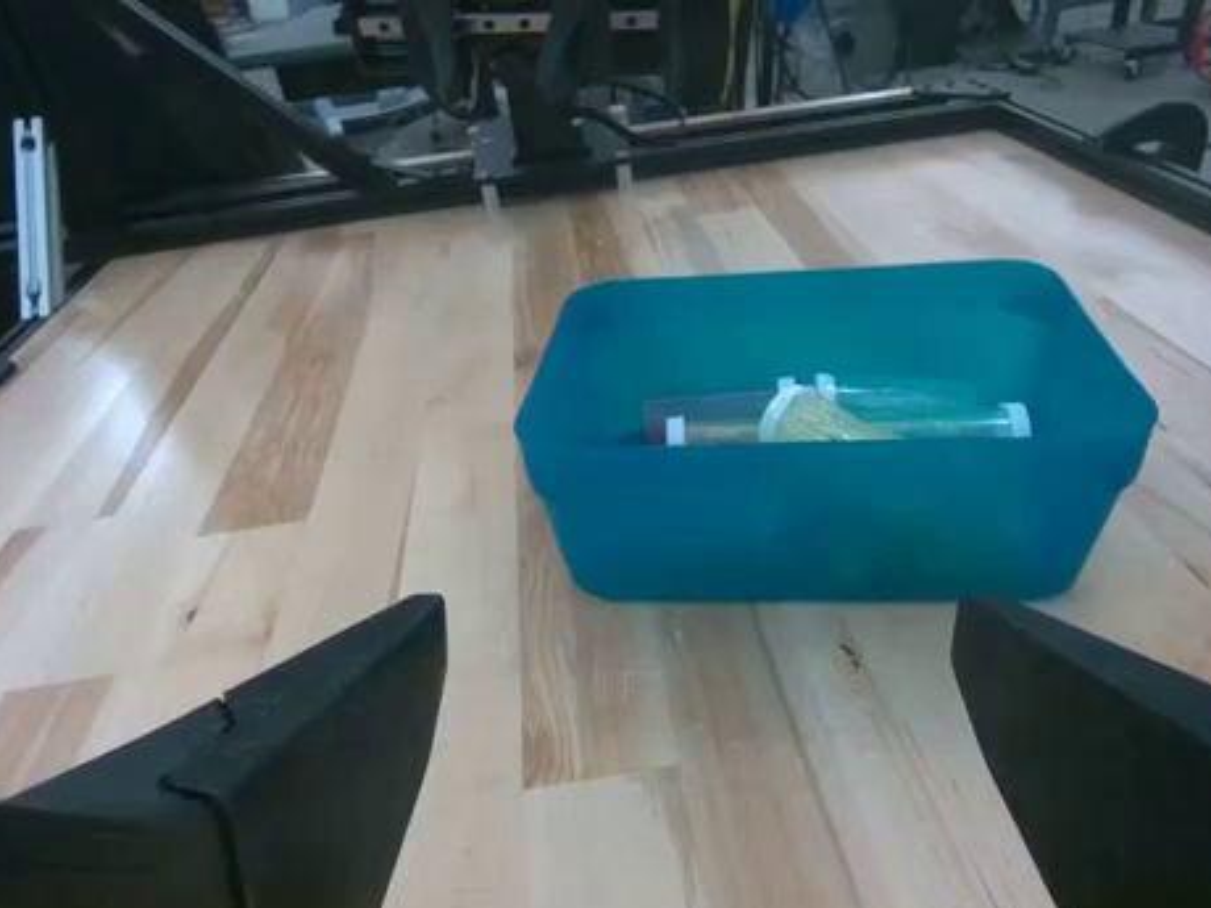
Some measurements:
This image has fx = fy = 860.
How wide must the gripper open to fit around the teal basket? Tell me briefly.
It's about 17.4 cm across.

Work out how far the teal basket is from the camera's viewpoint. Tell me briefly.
The depth is 24.9 cm.

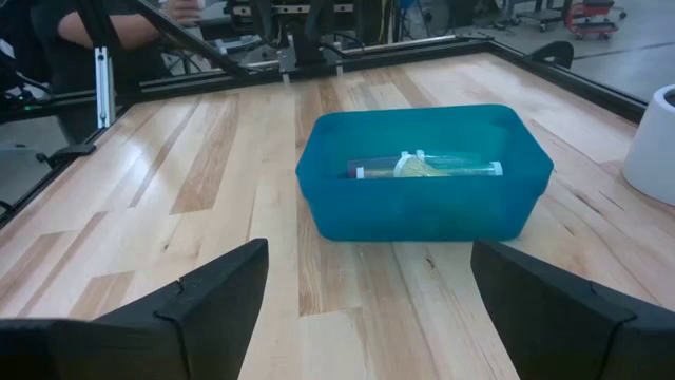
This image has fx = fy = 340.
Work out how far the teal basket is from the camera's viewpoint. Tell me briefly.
The depth is 24.9 cm.

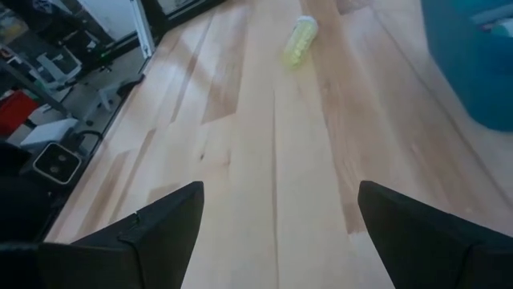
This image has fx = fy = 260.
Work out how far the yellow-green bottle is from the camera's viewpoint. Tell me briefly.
The depth is 29.1 cm.

